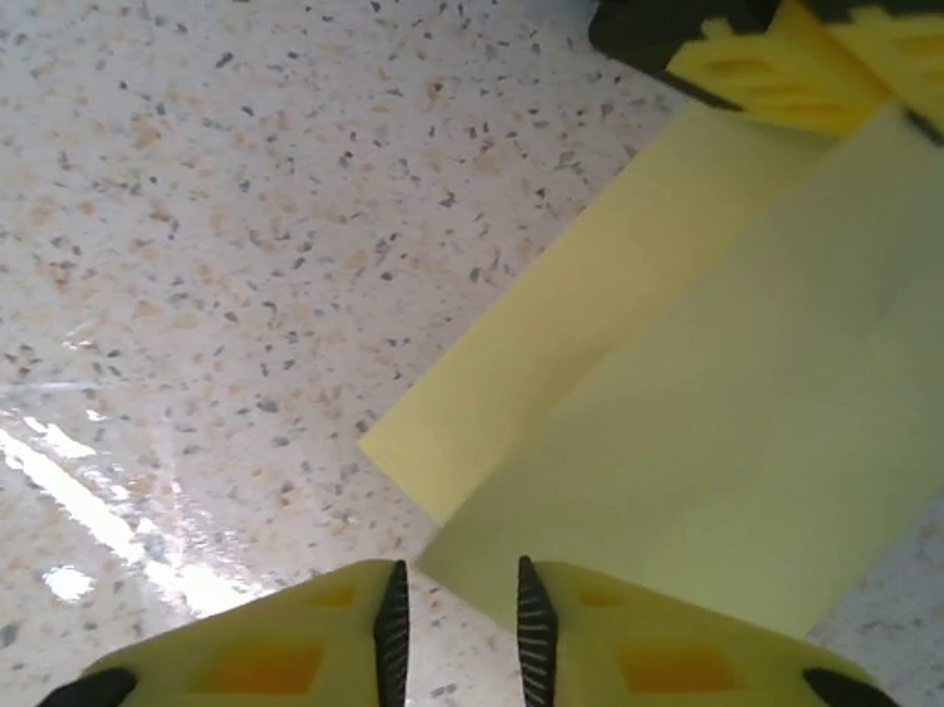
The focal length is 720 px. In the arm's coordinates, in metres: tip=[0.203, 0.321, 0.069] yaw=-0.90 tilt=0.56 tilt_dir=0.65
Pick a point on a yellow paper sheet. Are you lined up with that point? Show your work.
Yellow paper sheet: pixel (713, 171)
Spot straight below the gripper: (459, 523)
Offset right in the image ≈ 0.058 m
Offset up in the image ≈ 0.074 m
Image right, in the arm's axes = (cos(yaw), sin(yaw)) = (cos(-0.90), sin(-0.90)) = (0.622, -0.783)
Image up, in the arm's axes = (-sin(yaw), cos(yaw)) = (0.783, 0.622)
Move = offset right × image right + offset up × image up = 0.058 × (0.622, -0.783) + 0.074 × (0.783, 0.622) = (0.094, 0.001) m
New position = tip + move = (0.203, 0.321) + (0.094, 0.001) = (0.297, 0.322) m
Length of the move = √(0.094² + 0.001²) = 0.094 m
Lined up (within 0.02 m)? 0.094 ≥ 0.02, so no
